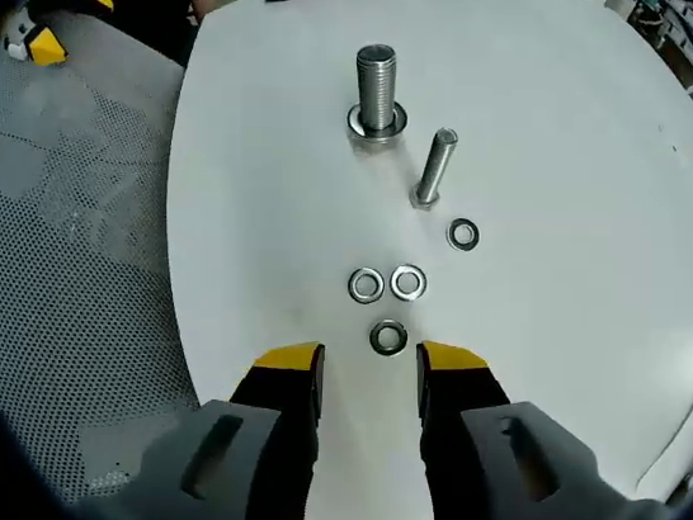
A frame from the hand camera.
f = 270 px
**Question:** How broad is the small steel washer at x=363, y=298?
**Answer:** around 1.9 cm

